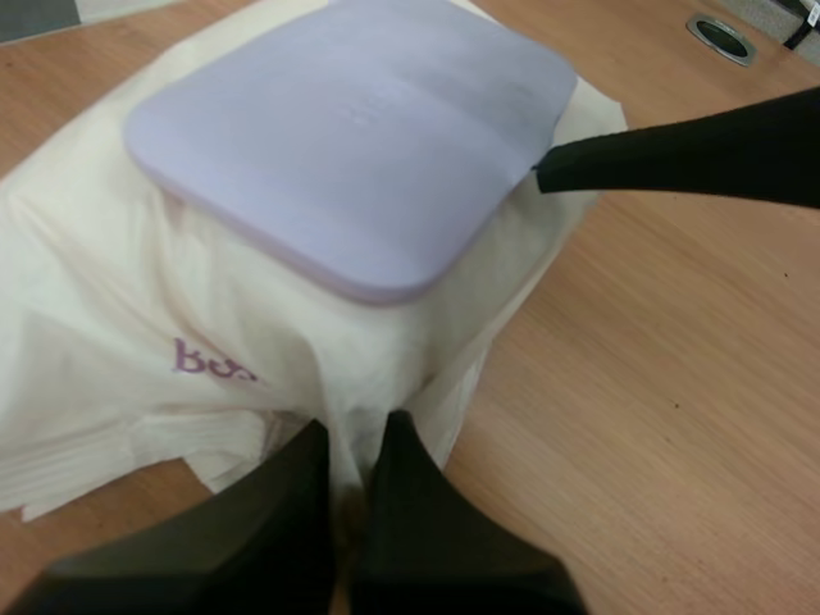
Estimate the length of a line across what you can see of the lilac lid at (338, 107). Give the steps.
Real span ≈ 7.6 cm
Endpoints: (240, 47), (498, 205)
Apparent span = √((498 - 240)² + (205 - 47)²) = 303 px
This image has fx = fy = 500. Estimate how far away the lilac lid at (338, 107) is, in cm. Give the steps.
Distance from the camera = focal length · real span / apparent span = 500 · 7.6 / 303 = 12.5 cm
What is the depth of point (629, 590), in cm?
15.6
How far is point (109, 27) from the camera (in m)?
0.216
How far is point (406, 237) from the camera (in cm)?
10.4
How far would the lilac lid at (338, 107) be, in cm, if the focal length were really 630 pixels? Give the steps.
Distance from the camera = focal length · real span / apparent span = 630 · 7.6 / 303 = 15.8 cm
